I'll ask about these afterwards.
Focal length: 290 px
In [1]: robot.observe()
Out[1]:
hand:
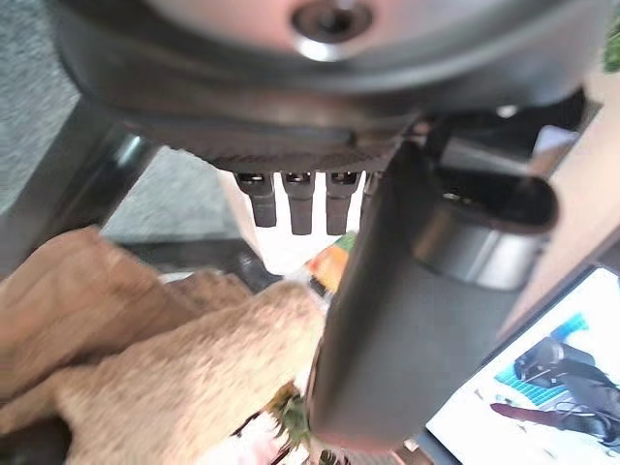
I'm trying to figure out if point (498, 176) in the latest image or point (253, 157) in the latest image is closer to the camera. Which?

point (498, 176) in the latest image

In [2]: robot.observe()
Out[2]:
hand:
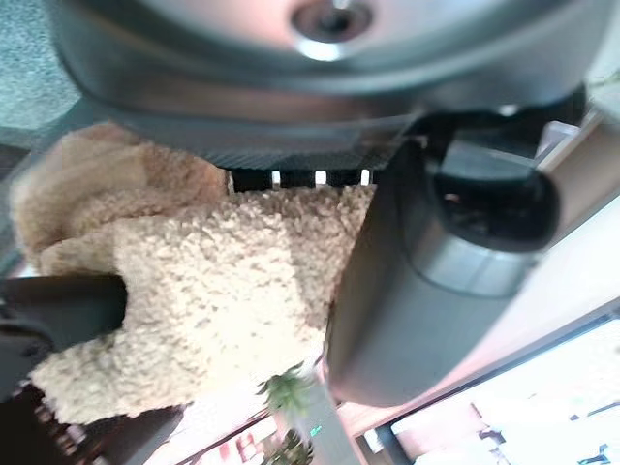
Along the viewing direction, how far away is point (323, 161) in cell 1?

Roughly 84 millimeters.

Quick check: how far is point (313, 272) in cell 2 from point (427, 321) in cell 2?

Approximately 47 millimeters.

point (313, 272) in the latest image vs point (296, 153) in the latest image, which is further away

Farther: point (313, 272) in the latest image

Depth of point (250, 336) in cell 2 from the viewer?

The depth is 105 millimeters.

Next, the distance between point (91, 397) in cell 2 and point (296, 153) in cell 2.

Best guess: 114 millimeters.

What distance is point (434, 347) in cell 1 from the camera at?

Somewhere near 63 millimeters.

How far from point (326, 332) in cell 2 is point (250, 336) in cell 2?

Approximately 27 millimeters.

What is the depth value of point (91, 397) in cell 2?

That's 105 millimeters.

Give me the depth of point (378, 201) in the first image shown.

Its depth is about 63 millimeters.

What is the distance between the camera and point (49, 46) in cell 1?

It's about 405 millimeters away.

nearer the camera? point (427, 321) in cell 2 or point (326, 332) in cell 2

Point (427, 321) in cell 2 is nearer.

